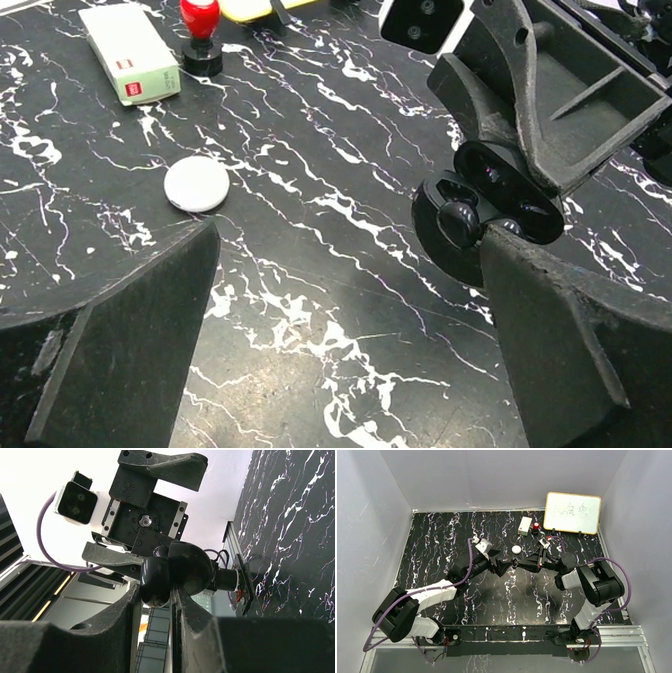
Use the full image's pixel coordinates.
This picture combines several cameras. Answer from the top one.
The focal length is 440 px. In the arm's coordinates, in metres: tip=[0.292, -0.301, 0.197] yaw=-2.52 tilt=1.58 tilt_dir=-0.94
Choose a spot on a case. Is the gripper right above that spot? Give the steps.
Case: pixel (512, 203)
Going straight down, the gripper lands at: (286, 388)
Error right in the picture ≈ 0.058 m
Error up in the picture ≈ 0.016 m
Picture right, in the arm's axes = (cos(yaw), sin(yaw)) = (cos(-2.52), sin(-2.52)) = (-0.813, -0.582)
Picture up, in the arm's axes = (-sin(yaw), cos(yaw)) = (0.582, -0.813)
Move = error right * picture right + error up * picture up = 0.058 * (-0.813, -0.582) + 0.016 * (0.582, -0.813) = (-0.038, -0.047) m
Goal = tip + move = (0.292, -0.301) + (-0.038, -0.047) = (0.254, -0.348) m
Distance to move = sqrt((-0.038)^2 + (-0.047)^2) = 0.060 m
Lined up (within 0.02 m)? 0.060 >= 0.02, so no
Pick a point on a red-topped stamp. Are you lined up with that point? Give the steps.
Red-topped stamp: pixel (200, 17)
Going straight down, the gripper lands at: (286, 388)
Error right in the picture ≈ -0.118 m
Error up in the picture ≈ 0.290 m
Picture right, in the arm's axes = (cos(yaw), sin(yaw)) = (cos(-2.52), sin(-2.52)) = (-0.813, -0.582)
Picture up, in the arm's axes = (-sin(yaw), cos(yaw)) = (0.582, -0.813)
Move = error right * picture right + error up * picture up = -0.118 * (-0.813, -0.582) + 0.290 * (0.582, -0.813) = (0.265, -0.167) m
Goal = tip + move = (0.292, -0.301) + (0.265, -0.167) = (0.557, -0.468) m
Distance to move = sqrt(0.265^2 + (-0.167)^2) = 0.313 m
Lined up (within 0.02 m)? 0.313 >= 0.02, so no
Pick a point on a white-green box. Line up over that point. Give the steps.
White-green box: pixel (130, 52)
Going straight down, the gripper lands at: (286, 388)
Error right in the picture ≈ -0.174 m
Error up in the picture ≈ 0.258 m
Picture right, in the arm's axes = (cos(yaw), sin(yaw)) = (cos(-2.52), sin(-2.52)) = (-0.813, -0.582)
Picture up, in the arm's axes = (-sin(yaw), cos(yaw)) = (0.582, -0.813)
Move = error right * picture right + error up * picture up = -0.174 * (-0.813, -0.582) + 0.258 * (0.582, -0.813) = (0.292, -0.108) m
Goal = tip + move = (0.292, -0.301) + (0.292, -0.108) = (0.584, -0.409) m
Distance to move = sqrt(0.292^2 + (-0.108)^2) = 0.311 m
Lined up before moving (within 0.02 m)? 0.311 >= 0.02, so no
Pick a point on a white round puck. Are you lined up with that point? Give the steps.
White round puck: pixel (196, 184)
Going straight down, the gripper lands at: (286, 388)
Error right in the picture ≈ -0.089 m
Error up in the picture ≈ 0.141 m
Picture right, in the arm's axes = (cos(yaw), sin(yaw)) = (cos(-2.52), sin(-2.52)) = (-0.813, -0.582)
Picture up, in the arm's axes = (-sin(yaw), cos(yaw)) = (0.582, -0.813)
Move = error right * picture right + error up * picture up = -0.089 * (-0.813, -0.582) + 0.141 * (0.582, -0.813) = (0.154, -0.063) m
Goal = tip + move = (0.292, -0.301) + (0.154, -0.063) = (0.446, -0.364) m
Distance to move = sqrt(0.154^2 + (-0.063)^2) = 0.166 m
Lined up (within 0.02 m)? 0.166 >= 0.02, so no
